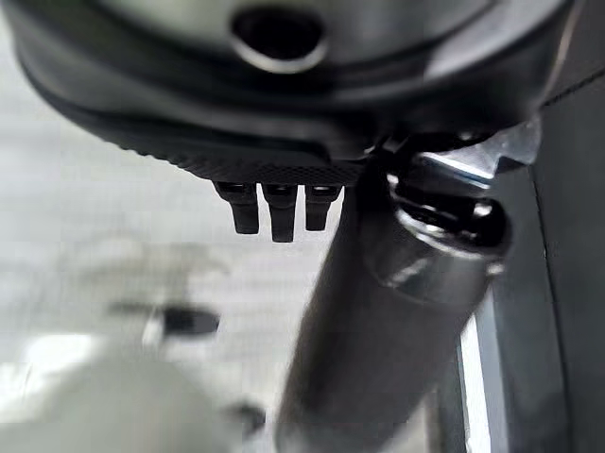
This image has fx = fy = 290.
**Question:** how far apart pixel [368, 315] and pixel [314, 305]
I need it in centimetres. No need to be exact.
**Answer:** 2

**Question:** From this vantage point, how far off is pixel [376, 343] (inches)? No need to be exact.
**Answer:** 3

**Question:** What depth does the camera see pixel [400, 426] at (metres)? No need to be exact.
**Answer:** 0.08

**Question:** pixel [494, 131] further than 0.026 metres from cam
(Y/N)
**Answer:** Y.

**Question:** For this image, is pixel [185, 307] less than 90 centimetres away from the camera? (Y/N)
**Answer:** Y.

